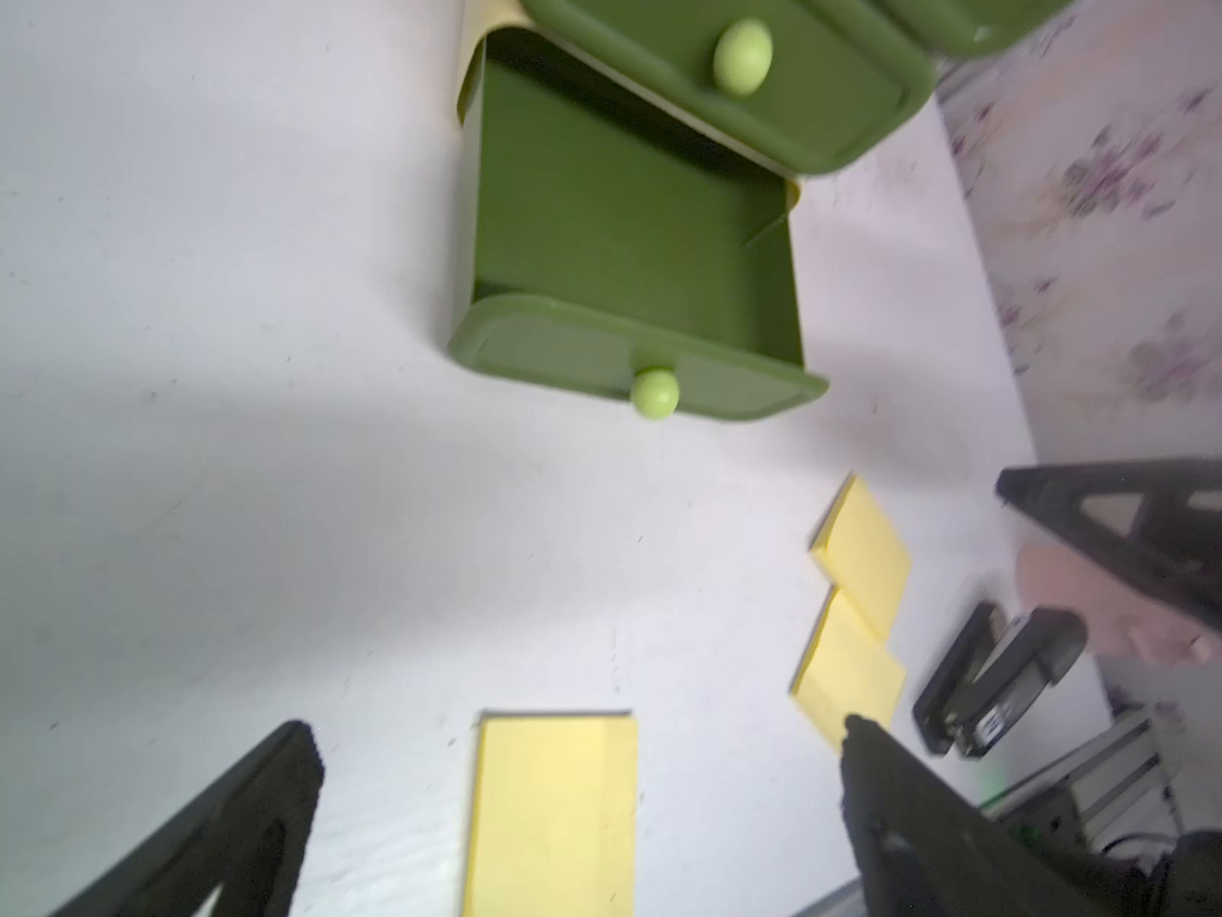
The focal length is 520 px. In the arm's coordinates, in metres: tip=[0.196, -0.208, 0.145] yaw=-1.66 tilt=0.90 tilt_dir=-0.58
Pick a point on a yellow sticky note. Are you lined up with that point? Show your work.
Yellow sticky note: pixel (550, 861)
Going straight down, the gripper lands at: (420, 679)
Error right in the picture ≈ 0.058 m
Error up in the picture ≈ -0.068 m
Picture right, in the arm's axes = (cos(yaw), sin(yaw)) = (cos(-1.66), sin(-1.66)) = (-0.089, -0.996)
Picture up, in the arm's axes = (-sin(yaw), cos(yaw)) = (0.996, -0.089)
Move = error right × picture right + error up × picture up = 0.058 × (-0.089, -0.996) + (-0.068) × (0.996, -0.089) = (-0.073, -0.052) m
Goal = tip + move = (0.196, -0.208) + (-0.073, -0.052) = (0.123, -0.260) m
Length of the move = √((-0.073)² + (-0.052)²) = 0.090 m
Lined up (within 0.02 m)? 0.090 ≥ 0.02, so no
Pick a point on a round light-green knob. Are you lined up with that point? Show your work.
Round light-green knob: pixel (745, 49)
Going straight down, the gripper lands at: (420, 679)
Error right in the picture ≈ 0.079 m
Error up in the picture ≈ 0.227 m
Picture right, in the arm's axes = (cos(yaw), sin(yaw)) = (cos(-1.66), sin(-1.66)) = (-0.089, -0.996)
Picture up, in the arm's axes = (-sin(yaw), cos(yaw)) = (0.996, -0.089)
Move = error right × picture right + error up × picture up = 0.079 × (-0.089, -0.996) + 0.227 × (0.996, -0.089) = (0.219, -0.099) m
Goal = tip + move = (0.196, -0.208) + (0.219, -0.099) = (0.415, -0.307) m
Length of the move = √(0.219² + (-0.099)²) = 0.240 m
Lined up (within 0.02 m)? 0.240 ≥ 0.02, so no
